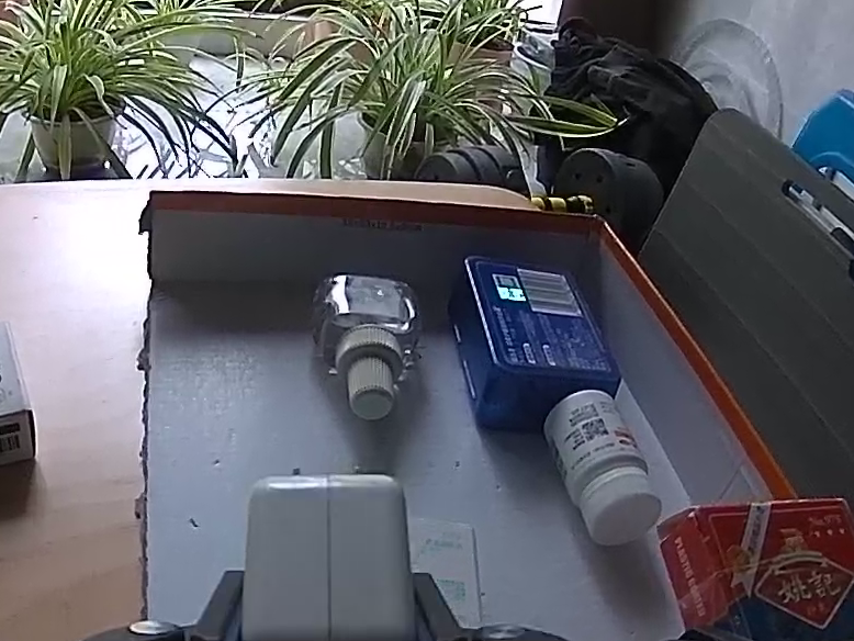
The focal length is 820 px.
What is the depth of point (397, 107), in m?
0.999
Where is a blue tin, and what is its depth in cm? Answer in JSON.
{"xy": [525, 338], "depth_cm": 33.1}
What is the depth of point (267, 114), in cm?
114.1
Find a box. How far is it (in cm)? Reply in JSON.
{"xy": [684, 360], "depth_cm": 32.8}
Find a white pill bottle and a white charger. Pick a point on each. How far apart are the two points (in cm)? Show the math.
White pill bottle: pixel (602, 464), depth ≈ 28.6 cm
White charger: pixel (327, 580), depth ≈ 12.2 cm
Gap across the image ≈ 10.0 cm
Depth gap = 28.6 - 12.2 = 16.4 cm
Straight-line distance = sqrt(gap across the image^2 + depth gap^2) = sqrt(10.0^2 + 16.4^2) = 19.2 cm
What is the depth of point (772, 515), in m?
0.181
